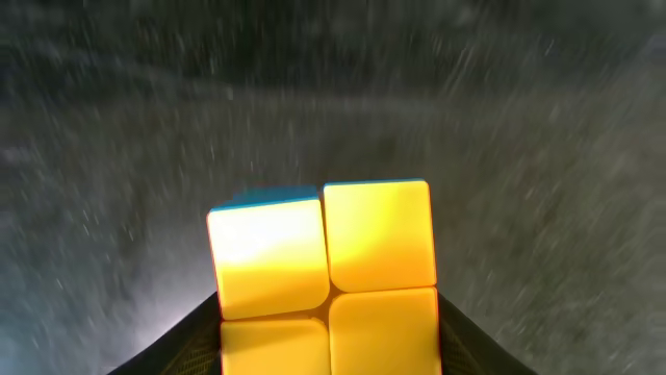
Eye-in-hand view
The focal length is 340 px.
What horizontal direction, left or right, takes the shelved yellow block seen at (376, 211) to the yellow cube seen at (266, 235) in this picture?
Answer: left
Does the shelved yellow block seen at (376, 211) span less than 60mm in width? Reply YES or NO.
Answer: YES
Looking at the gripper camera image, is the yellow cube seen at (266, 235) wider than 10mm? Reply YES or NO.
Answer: YES
